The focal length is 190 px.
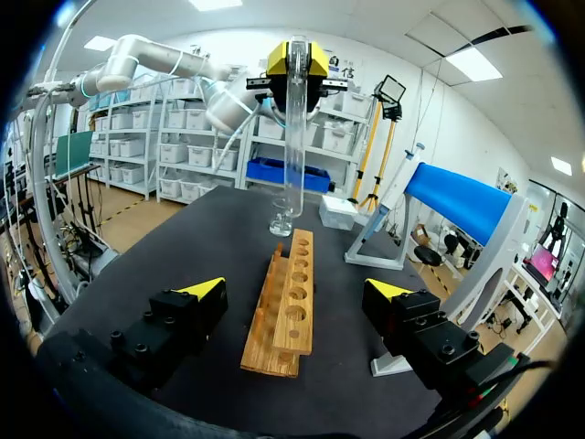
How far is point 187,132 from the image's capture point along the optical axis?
179.3 centimetres

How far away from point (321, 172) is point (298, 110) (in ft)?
6.881

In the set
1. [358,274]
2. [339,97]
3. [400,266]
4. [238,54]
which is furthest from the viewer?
[238,54]

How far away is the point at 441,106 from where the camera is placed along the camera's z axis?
75.86 inches

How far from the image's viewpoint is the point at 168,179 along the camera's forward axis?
2003mm

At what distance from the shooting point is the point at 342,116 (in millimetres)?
1672

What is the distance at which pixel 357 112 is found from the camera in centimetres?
166.0

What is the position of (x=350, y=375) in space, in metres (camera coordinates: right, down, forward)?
(0.070, 0.209, 0.177)

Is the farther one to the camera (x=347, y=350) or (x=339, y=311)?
(x=339, y=311)

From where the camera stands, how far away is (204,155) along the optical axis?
1915 millimetres

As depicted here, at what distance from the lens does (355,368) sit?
0.189m

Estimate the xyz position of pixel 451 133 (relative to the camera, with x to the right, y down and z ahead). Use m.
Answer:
(2.379, -1.246, 2.054)

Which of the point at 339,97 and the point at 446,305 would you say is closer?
the point at 446,305

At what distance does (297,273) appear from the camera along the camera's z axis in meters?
0.242

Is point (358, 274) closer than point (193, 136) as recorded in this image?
Yes

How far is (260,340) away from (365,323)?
0.175m

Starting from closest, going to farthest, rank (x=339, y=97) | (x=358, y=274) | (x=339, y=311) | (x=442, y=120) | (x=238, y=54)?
(x=339, y=311) < (x=358, y=274) < (x=339, y=97) < (x=238, y=54) < (x=442, y=120)

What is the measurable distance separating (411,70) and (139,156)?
4097mm

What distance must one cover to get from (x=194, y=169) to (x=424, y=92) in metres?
3.229

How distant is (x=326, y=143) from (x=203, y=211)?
154.3 cm

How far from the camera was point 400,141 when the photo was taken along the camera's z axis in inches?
86.02

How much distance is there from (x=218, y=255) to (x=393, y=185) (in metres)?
0.372

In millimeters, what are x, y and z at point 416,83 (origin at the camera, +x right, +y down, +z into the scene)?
(1688, -1835, 1853)
